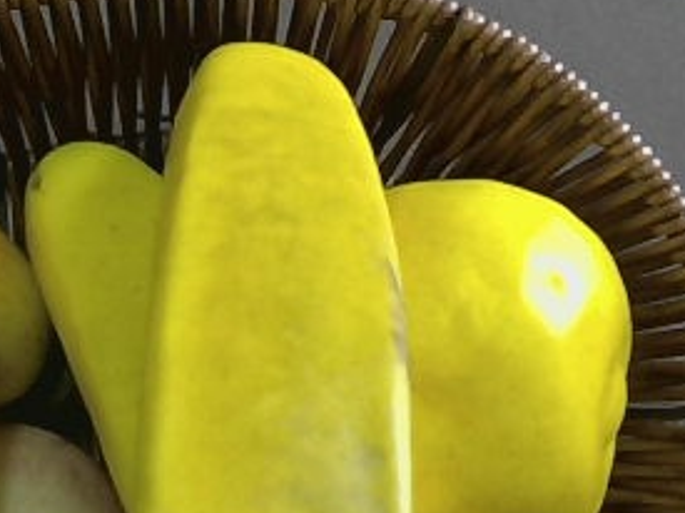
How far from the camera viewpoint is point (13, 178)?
0.265m

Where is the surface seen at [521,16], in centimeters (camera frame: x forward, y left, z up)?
(28.8, -4.4, 6.0)

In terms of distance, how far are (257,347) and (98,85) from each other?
11.2 centimetres

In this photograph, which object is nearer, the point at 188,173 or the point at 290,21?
the point at 188,173

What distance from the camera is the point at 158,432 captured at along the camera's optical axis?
15.5 cm

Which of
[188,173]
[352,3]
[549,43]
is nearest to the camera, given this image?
[188,173]

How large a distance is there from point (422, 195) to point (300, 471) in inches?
3.54

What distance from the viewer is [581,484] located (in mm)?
220

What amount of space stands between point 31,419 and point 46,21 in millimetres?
85

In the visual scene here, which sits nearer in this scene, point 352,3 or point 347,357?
point 347,357

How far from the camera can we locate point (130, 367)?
20.1 cm

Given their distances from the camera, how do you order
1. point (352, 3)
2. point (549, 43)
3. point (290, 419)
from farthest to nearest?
point (549, 43), point (352, 3), point (290, 419)

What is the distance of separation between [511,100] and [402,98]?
0.025 m

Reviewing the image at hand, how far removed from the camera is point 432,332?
0.212 meters

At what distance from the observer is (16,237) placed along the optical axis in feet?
0.872

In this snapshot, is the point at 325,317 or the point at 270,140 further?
the point at 270,140

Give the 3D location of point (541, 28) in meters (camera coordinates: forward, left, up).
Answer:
(0.289, -0.049, 0.057)

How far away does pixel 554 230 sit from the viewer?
0.225m

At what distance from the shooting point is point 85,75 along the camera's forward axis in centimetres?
25.2

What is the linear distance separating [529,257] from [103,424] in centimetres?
8.4

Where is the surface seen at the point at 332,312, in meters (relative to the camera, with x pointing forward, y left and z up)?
(0.170, 0.002, -0.008)

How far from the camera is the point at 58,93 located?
25.4 centimetres

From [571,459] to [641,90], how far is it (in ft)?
0.372
